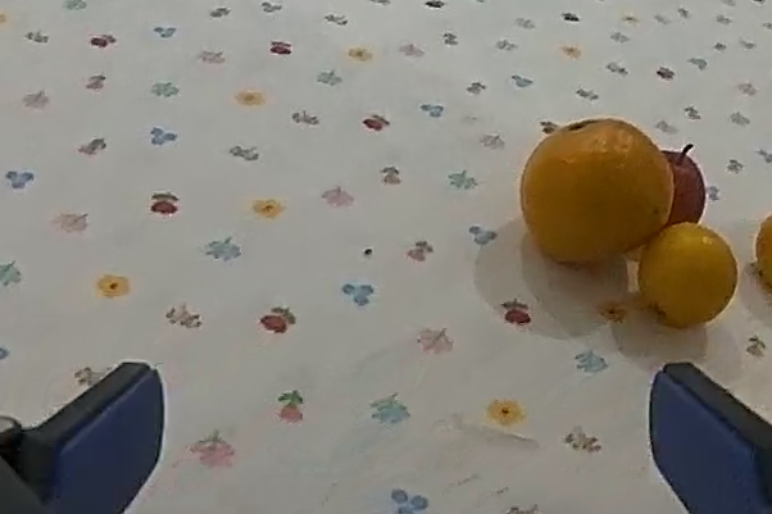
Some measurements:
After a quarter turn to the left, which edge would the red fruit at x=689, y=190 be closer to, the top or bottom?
Top
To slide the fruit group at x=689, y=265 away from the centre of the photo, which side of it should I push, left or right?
Left
